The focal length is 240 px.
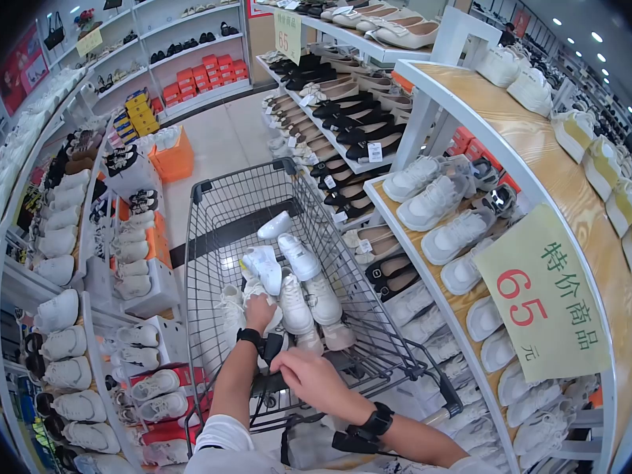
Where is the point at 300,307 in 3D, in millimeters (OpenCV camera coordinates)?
(-49, 215, 720)

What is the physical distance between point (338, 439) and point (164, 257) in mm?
1353

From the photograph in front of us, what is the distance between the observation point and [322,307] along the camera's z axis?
0.721 metres

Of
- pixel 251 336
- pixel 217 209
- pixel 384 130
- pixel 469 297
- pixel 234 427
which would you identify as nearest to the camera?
pixel 234 427

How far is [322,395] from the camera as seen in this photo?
0.272 metres

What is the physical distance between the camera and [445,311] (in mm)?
529

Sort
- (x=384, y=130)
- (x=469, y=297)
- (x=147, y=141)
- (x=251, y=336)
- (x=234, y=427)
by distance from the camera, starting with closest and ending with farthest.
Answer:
(x=234, y=427), (x=251, y=336), (x=469, y=297), (x=384, y=130), (x=147, y=141)

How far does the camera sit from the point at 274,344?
47.1cm

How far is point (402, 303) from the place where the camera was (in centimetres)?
78.9

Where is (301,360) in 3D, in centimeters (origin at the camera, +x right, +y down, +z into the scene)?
(-2.0, 16.8, 29.9)

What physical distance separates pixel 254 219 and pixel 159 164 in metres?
0.876

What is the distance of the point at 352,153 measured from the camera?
2.338ft

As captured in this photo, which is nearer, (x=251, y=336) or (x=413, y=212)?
(x=251, y=336)

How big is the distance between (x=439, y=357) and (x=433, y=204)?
524 mm

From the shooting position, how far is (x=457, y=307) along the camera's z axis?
1.700 ft

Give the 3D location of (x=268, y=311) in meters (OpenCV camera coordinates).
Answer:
(-0.117, 0.178, 0.558)

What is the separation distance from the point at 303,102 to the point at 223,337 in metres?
0.894

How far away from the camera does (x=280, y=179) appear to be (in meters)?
0.867

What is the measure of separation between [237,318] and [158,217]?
1126 millimetres

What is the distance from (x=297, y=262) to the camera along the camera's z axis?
0.774 m

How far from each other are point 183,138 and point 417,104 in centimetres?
167.7

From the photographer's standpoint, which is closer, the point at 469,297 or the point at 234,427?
the point at 234,427

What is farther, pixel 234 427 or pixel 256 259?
pixel 256 259
